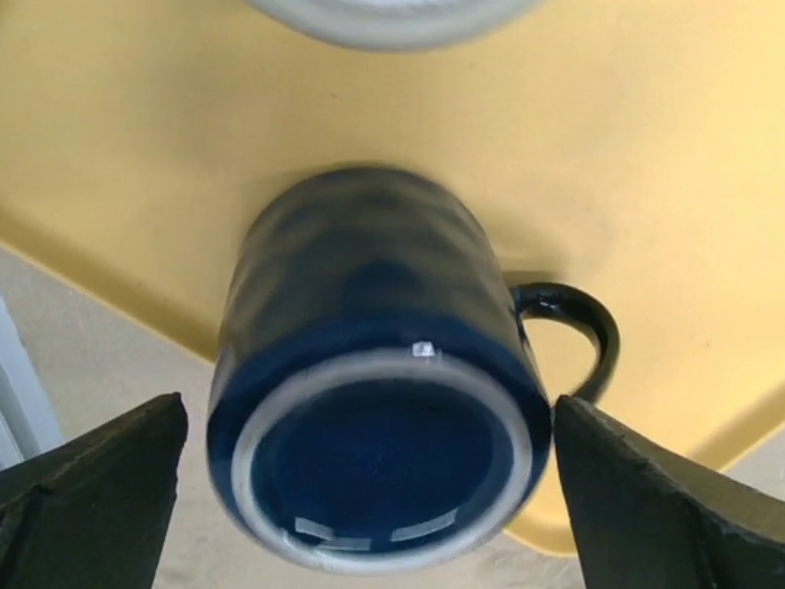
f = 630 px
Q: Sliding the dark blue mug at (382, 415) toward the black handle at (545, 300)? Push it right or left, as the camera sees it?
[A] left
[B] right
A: [B] right
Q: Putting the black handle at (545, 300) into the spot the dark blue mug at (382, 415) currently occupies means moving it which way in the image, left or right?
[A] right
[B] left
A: [B] left
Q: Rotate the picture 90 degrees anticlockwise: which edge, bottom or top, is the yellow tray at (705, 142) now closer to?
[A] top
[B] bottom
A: [A] top
